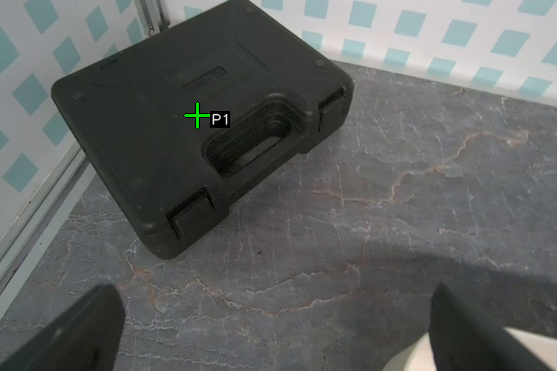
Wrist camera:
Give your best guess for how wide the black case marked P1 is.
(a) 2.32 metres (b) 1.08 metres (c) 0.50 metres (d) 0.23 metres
d
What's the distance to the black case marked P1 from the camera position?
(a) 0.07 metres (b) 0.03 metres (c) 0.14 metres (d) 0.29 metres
d
